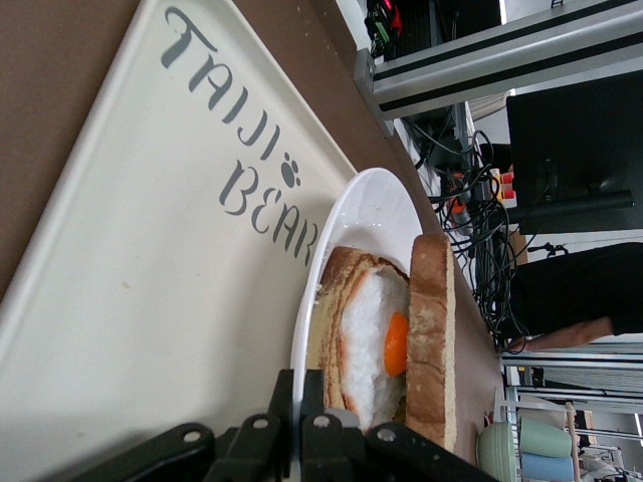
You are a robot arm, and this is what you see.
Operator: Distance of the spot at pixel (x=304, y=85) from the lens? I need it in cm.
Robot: About 25.6cm.
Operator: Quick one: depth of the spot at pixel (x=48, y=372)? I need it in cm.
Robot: About 10.2cm.
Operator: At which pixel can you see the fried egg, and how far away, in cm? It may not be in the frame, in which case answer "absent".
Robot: (x=393, y=342), 19.7cm
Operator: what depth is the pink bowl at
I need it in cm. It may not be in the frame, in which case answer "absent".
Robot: absent
